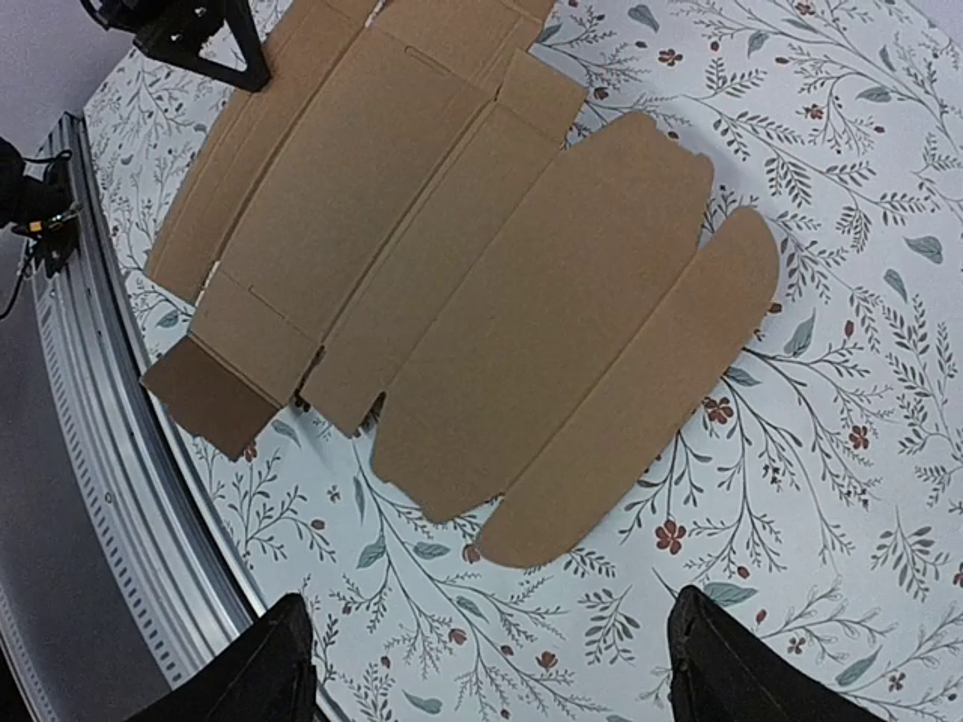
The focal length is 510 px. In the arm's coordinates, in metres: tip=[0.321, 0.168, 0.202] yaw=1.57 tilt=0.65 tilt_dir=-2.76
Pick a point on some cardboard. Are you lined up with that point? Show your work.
Cardboard: at (437, 259)
Where the gripper would land, going straight down: (579, 506)
Error right in the picture ≈ -0.065 m
Error up in the picture ≈ 0.132 m
Picture right, in the arm's axes = (cos(yaw), sin(yaw)) = (cos(1.57), sin(1.57)) = (0.001, 1.000)
Picture up, in the arm's axes = (-sin(yaw), cos(yaw)) = (-1.000, 0.001)
Move = error right × picture right + error up × picture up = -0.065 × (0.001, 1.000) + 0.132 × (-1.000, 0.001) = (-0.132, -0.065) m
Target = tip + move = (0.321, 0.168) + (-0.132, -0.065) = (0.189, 0.103) m
Length of the move = √((-0.132)² + (-0.065)²) = 0.147 m
Lined up (within 0.02 m)? 0.147 ≥ 0.02, so no
